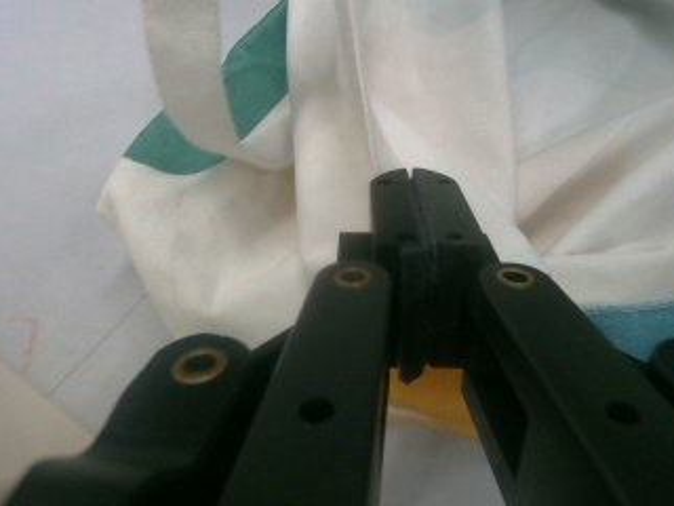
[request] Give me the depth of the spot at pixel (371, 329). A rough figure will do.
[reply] 0.07m
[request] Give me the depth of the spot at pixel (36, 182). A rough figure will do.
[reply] 0.19m
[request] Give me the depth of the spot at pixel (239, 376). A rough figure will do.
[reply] 0.06m
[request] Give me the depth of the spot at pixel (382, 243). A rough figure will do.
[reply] 0.09m
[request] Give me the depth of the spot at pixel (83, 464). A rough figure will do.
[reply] 0.05m
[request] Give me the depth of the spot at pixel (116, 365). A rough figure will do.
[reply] 0.16m
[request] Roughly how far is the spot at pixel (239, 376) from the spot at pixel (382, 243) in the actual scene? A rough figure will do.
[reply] 0.04m
